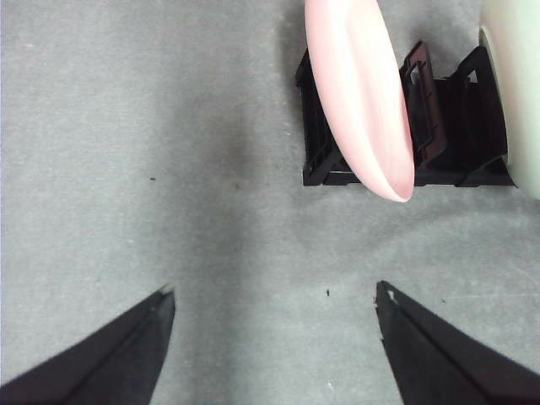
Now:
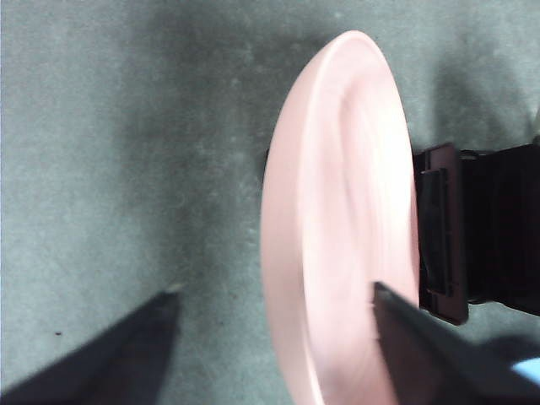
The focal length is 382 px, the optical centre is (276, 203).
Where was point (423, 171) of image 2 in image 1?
[407, 78]
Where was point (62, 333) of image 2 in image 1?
[155, 179]
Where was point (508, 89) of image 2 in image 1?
[466, 47]
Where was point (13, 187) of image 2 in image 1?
[126, 83]
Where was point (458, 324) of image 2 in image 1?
[441, 152]
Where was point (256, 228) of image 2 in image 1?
[290, 122]
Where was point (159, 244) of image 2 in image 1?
[222, 126]
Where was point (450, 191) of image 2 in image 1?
[426, 75]
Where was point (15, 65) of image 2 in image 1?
[131, 13]
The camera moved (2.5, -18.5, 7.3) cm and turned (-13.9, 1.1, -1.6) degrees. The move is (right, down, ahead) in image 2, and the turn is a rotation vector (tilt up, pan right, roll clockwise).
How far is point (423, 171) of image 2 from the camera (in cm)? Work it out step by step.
Same point in image 1: (407, 78)
Lens distortion: small
Without the rotation = (407, 78) rotated by (13.9, -1.1, 1.6) degrees = (419, -30)
Shift in y = -30 - 171 = -201 px
Pixels from centre = -30 - 203 = -233 px
Depth = (focal length · move down - pixels from centre · move ahead) / shift = (382 · (-18.5) - (-233) · 7.3) / (-201) = (-7067 - (-1700.9)) / (-201) = -5366.1 / (-201) = 26.7 cm
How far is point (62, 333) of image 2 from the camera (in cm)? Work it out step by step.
Same point in image 1: (155, 179)
Lens distortion: small
Without the rotation = (155, 179) rotated by (13.9, -1.1, 1.6) degrees = (143, 78)
Shift in y = 78 - 333 = -255 px
Pixels from centre = 78 - 203 = -125 px
Depth = (focal length · move down - pixels from centre · move ahead) / shift = (382 · (-18.5) - (-125) · 7.3) / (-255) = (-7067 - (-912.5)) / (-255) = -6154.5 / (-255) = 24.1 cm
